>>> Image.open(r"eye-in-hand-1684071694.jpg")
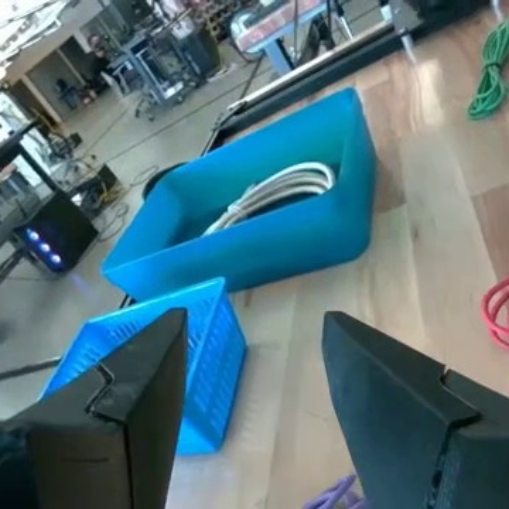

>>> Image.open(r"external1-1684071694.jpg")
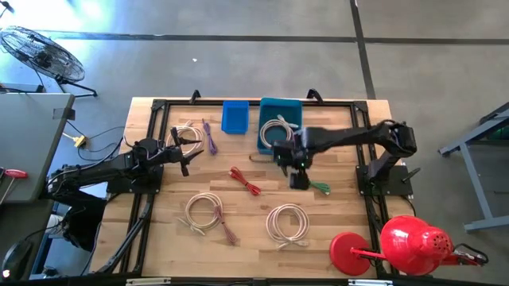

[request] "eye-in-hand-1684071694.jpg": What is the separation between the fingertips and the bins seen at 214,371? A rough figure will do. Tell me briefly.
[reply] 191 mm from the fingertips.
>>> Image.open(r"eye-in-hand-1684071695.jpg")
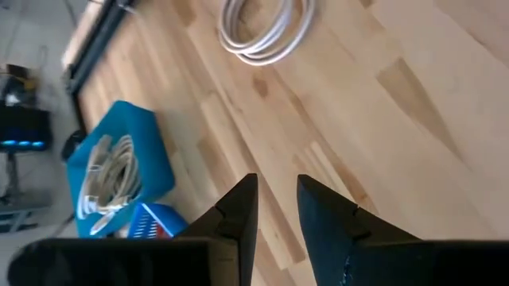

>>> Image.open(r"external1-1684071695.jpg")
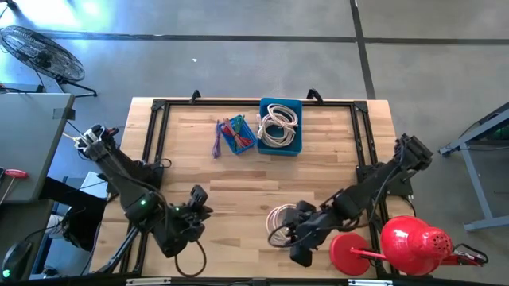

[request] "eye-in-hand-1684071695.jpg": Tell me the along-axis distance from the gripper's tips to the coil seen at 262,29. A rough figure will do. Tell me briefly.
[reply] The coil seen at 262,29 is 306 mm ahead.
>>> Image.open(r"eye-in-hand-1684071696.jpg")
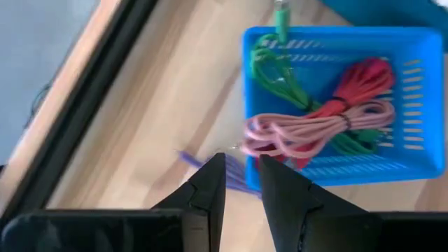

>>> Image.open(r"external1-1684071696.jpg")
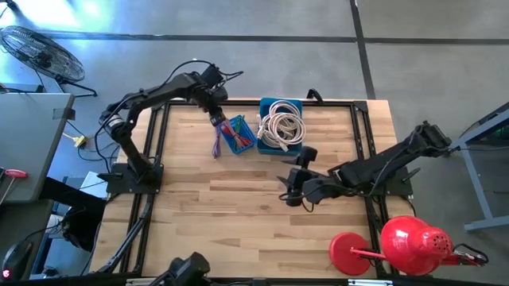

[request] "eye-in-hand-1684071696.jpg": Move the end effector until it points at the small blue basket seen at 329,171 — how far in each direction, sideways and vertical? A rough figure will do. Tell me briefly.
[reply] Translate 70 mm to the right and 36 mm down.
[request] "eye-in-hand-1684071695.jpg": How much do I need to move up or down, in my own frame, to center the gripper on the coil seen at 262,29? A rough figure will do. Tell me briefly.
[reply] Approximately 87 mm up.
